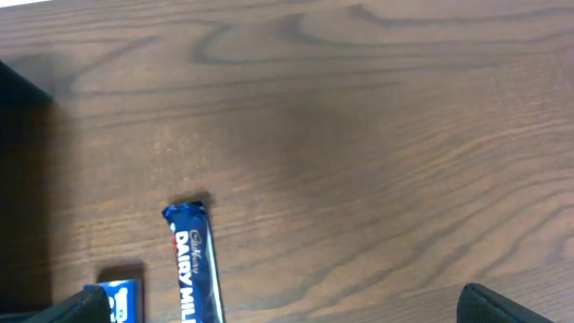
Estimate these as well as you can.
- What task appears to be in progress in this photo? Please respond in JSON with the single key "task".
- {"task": "handling small items on a table with a gripper"}
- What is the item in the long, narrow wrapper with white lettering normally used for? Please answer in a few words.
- Eating as a snack
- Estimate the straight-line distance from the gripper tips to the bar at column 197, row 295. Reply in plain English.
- Distance from the fingertips to the bar at column 197, row 295: 7.3 in.
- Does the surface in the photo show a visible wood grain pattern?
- Yes, the surface shows a visible wood grain pattern.
